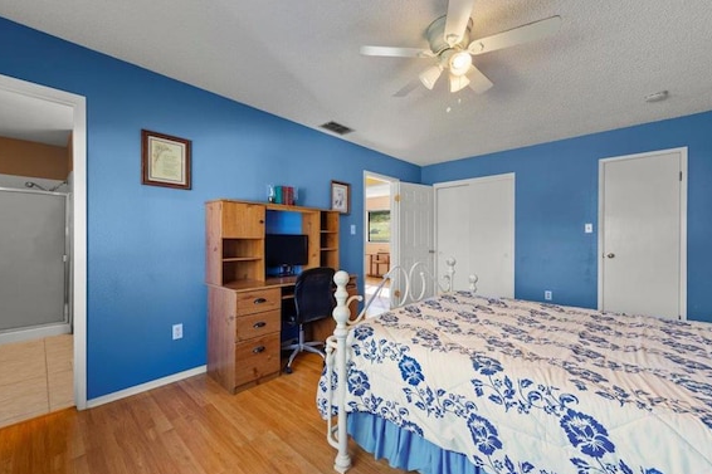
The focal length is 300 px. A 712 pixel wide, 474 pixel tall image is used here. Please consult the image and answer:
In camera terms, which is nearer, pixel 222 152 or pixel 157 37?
pixel 157 37

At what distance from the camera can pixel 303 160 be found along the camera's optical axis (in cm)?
329

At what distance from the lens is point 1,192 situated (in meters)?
3.15

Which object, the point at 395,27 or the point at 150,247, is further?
the point at 150,247

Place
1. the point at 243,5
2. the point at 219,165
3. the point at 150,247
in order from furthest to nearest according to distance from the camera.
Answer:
1. the point at 219,165
2. the point at 150,247
3. the point at 243,5

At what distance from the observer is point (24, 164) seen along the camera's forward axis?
135 inches

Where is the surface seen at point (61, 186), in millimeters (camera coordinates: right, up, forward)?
(-3719, 633, 3664)

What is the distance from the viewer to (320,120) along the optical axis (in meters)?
3.11

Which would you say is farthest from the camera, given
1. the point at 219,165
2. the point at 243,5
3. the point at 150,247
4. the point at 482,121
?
the point at 482,121

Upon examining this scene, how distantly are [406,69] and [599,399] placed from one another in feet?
6.95

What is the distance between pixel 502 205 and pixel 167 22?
163 inches

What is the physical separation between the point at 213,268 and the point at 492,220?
3705 mm

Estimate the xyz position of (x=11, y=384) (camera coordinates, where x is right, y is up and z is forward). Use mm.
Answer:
(-2606, -1112, 2185)

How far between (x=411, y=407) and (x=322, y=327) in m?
1.96

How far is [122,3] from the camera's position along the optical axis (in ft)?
5.09

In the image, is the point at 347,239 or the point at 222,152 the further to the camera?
the point at 347,239

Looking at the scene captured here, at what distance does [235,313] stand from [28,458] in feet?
3.92

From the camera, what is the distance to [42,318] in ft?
10.9

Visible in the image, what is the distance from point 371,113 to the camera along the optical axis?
9.63ft

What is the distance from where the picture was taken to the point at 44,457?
4.92 feet

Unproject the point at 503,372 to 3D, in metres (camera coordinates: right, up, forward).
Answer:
(0.54, -0.50, 1.11)

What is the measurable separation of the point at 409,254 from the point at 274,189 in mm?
2338

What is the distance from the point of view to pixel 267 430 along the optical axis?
1.76 metres
